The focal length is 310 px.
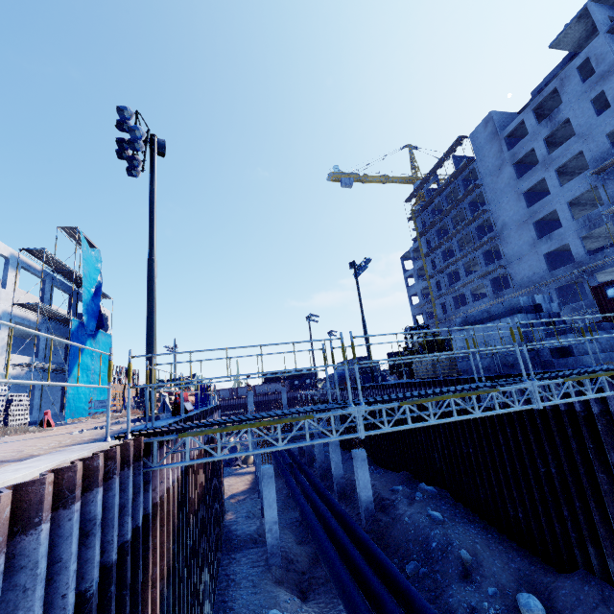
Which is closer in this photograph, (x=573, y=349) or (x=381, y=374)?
(x=573, y=349)

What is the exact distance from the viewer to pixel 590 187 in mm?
29734

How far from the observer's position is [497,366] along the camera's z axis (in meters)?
13.3

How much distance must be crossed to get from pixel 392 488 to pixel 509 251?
3413 centimetres

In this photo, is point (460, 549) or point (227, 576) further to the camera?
point (227, 576)

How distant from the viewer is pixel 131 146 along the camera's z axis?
479 inches

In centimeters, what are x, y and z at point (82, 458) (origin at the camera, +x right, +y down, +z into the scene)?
(-241, 163, 331)

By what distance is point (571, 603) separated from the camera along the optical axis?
9.02 m

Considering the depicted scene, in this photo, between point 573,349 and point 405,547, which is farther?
point 405,547

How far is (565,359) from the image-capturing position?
10.4 meters

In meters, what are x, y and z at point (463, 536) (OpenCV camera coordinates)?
(6.49, 9.51, 12.71)

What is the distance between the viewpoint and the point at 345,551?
1236 centimetres

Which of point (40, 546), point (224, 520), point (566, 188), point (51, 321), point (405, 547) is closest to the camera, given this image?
point (40, 546)

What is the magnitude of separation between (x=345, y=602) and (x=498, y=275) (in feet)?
138

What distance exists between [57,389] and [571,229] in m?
55.5

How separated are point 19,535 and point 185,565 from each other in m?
7.25

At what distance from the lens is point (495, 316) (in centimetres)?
1403

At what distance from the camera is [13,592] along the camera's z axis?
221cm

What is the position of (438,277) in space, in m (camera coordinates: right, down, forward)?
(22.65, -5.02, 52.72)

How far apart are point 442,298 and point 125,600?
54.7m

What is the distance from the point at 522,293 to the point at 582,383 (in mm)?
33098

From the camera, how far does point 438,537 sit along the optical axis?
12648mm

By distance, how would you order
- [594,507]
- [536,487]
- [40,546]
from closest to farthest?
[40,546], [594,507], [536,487]
